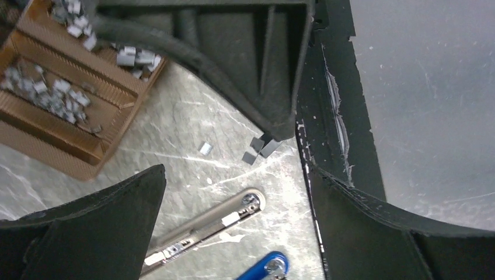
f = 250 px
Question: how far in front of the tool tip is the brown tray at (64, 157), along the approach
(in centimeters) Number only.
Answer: 7.5

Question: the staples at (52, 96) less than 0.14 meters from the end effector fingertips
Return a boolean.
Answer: false

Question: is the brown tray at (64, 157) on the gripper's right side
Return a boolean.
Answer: false

